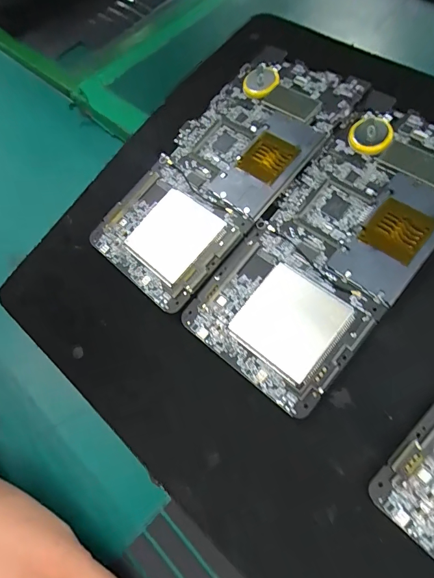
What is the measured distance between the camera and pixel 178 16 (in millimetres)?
323

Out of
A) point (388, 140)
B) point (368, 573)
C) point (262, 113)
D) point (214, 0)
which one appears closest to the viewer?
point (368, 573)

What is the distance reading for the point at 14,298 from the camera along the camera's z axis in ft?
0.69

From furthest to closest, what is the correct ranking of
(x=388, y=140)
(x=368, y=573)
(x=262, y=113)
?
(x=262, y=113) > (x=388, y=140) > (x=368, y=573)

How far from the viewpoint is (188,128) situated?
0.21m

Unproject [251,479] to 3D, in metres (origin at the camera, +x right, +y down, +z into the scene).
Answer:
(0.015, 0.081, 0.156)

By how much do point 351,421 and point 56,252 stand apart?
7.01 inches

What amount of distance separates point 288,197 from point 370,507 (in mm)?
139

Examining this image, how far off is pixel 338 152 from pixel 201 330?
11.2 centimetres

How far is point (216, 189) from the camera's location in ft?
0.62

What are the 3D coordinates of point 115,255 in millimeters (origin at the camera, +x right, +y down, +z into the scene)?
(-54, -18, 196)

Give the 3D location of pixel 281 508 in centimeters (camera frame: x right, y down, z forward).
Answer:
(2.7, 9.1, 15.1)

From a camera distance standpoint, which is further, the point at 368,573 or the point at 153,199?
the point at 153,199

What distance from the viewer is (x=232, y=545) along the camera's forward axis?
152 millimetres

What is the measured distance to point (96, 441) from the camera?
0.21m

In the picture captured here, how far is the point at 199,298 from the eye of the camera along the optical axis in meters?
0.18

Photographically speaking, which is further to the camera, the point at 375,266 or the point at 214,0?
the point at 214,0

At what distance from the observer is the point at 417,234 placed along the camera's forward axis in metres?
0.16

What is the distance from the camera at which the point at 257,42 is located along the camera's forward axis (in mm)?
226

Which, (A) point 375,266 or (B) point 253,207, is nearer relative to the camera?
(A) point 375,266

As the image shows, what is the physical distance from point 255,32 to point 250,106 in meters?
0.07

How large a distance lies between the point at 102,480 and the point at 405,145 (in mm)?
236

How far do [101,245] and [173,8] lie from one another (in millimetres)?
257
